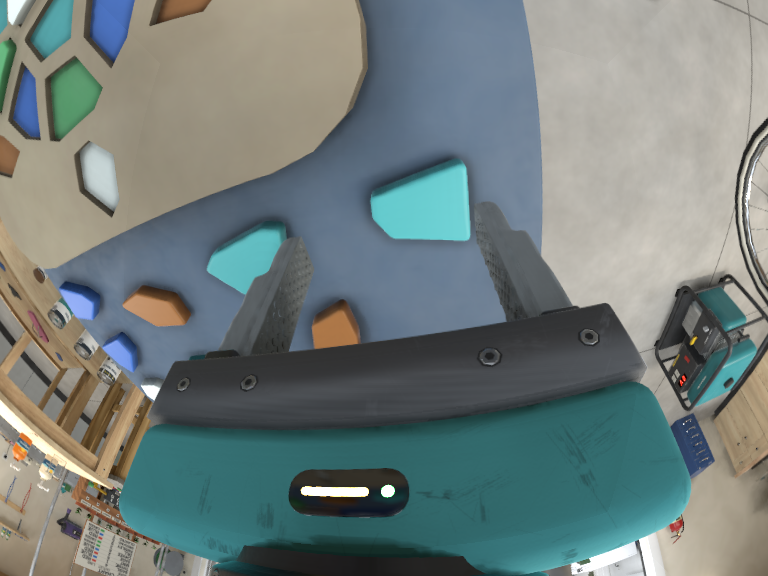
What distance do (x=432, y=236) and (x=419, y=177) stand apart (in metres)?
0.038

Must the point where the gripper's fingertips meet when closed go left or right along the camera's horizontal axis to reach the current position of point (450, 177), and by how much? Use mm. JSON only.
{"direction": "right", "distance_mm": 34}

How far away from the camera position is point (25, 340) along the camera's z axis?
1.555 metres

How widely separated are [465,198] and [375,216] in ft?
0.175

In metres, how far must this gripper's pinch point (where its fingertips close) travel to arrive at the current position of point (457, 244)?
0.081

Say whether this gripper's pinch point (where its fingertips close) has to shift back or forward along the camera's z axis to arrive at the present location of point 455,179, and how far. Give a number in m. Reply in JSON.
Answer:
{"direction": "forward", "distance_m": 0.024}

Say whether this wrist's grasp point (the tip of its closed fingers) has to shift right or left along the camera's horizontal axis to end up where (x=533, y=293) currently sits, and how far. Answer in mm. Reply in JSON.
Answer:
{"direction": "right", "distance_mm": 39}

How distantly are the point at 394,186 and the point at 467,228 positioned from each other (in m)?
0.051

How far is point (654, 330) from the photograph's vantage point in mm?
1455

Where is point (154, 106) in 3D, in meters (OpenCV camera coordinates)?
(-0.123, -0.097, 0.129)

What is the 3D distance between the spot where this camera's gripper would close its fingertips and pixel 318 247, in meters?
0.084

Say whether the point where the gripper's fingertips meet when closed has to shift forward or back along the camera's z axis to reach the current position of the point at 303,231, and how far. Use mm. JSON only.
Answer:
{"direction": "forward", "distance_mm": 63}

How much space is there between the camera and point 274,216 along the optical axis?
207 mm

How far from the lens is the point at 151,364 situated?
1.055 ft

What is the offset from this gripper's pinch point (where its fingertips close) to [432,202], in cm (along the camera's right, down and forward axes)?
(2.5, -2.6, 3.3)

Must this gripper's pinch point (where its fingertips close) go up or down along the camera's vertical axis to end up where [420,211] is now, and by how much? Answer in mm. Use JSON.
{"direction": "up", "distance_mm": 21}

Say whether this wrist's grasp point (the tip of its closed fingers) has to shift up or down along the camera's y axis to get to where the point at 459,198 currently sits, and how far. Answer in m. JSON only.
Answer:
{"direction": "up", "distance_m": 0.028}

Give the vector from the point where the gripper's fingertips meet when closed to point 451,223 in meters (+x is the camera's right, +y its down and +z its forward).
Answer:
(0.038, -0.015, 0.041)

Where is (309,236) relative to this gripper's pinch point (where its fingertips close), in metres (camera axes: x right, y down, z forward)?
(-0.052, -0.011, 0.065)

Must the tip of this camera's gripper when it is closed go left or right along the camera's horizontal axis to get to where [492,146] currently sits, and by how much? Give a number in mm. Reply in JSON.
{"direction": "right", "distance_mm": 61}
